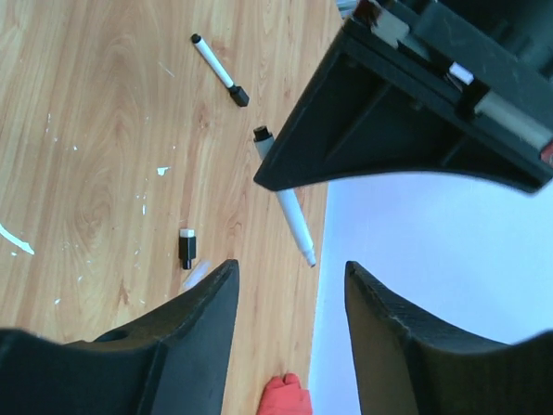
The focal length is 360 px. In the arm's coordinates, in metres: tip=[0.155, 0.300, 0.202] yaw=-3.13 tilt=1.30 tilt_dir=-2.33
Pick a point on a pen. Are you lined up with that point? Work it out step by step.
Pen: at (264, 139)
Where the gripper would land, going straight down: (2, 239)
Offset right in the picture ~ 0.025 m
Offset up in the picture ~ 0.055 m
Picture right, in the arm's axes = (cos(yaw), sin(yaw)) = (cos(-3.13), sin(-3.13)) = (-1.000, -0.012)
Picture up, in the arm's axes = (-sin(yaw), cos(yaw)) = (0.012, -1.000)
Move = offset right * picture right + offset up * picture up = 0.025 * (-1.000, -0.012) + 0.055 * (0.012, -1.000) = (-0.024, -0.055) m
Target = tip + move = (0.155, 0.300) + (-0.024, -0.055) = (0.131, 0.245) m
Length of the move = sqrt((-0.024)**2 + (-0.055)**2) = 0.060 m
Lined up (within 0.02 m)? 0.060 >= 0.02, so no
